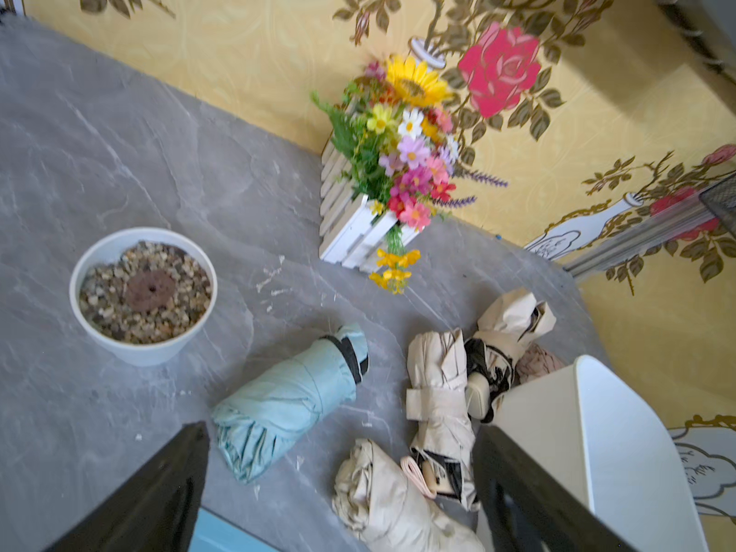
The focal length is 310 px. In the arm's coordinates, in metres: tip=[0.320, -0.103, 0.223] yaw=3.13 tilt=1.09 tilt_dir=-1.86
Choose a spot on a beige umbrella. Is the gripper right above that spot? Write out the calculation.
Beige umbrella: pixel (443, 441)
Going straight down, the gripper lands at: (216, 460)
Gap right in the image: about 0.212 m
Gap up in the image: about 0.014 m
Image right, in the arm's axes = (cos(yaw), sin(yaw)) = (cos(3.13), sin(3.13)) = (-1.000, 0.012)
Image up, in the arm's axes = (-sin(yaw), cos(yaw)) = (-0.012, -1.000)
Move = gap right * image right + gap up * image up = 0.212 * (-1.000, 0.012) + 0.014 * (-0.012, -1.000) = (-0.212, -0.011) m
New position = tip + move = (0.320, -0.103) + (-0.212, -0.011) = (0.108, -0.114) m
Distance to move = sqrt((-0.212)^2 + (-0.011)^2) = 0.212 m
Lined up (within 0.02 m)? 0.212 >= 0.02, so no
